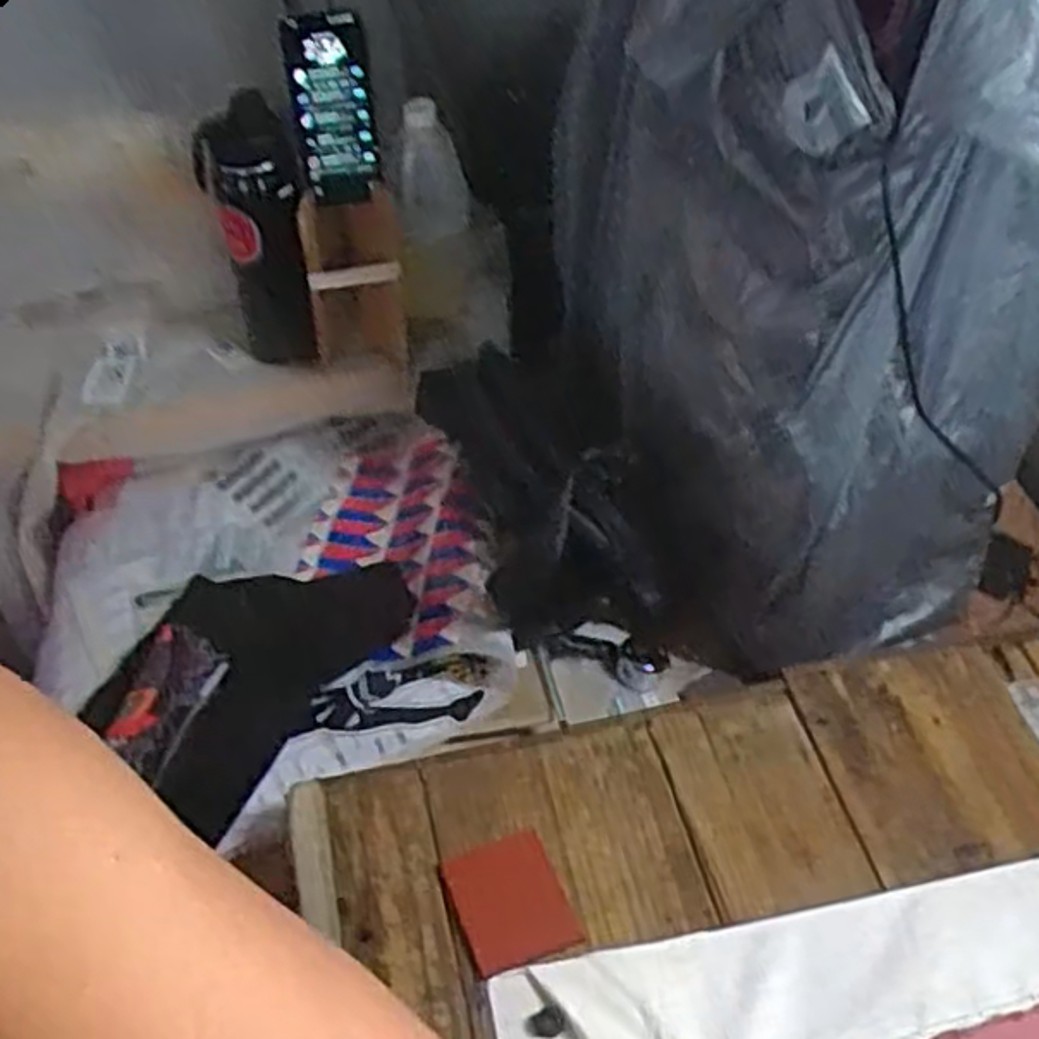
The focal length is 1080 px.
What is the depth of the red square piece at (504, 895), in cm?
78.0
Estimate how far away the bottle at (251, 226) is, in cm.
104.6
